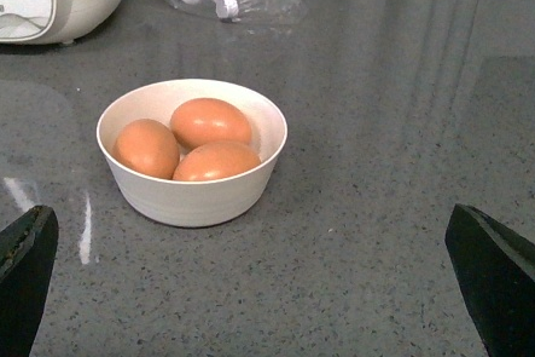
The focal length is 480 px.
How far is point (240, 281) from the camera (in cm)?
25.7
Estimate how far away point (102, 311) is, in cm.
24.1
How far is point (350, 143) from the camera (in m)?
0.371
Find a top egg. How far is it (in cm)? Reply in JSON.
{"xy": [204, 120], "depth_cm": 32.5}
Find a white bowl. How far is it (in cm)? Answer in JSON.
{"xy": [172, 202], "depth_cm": 26.9}
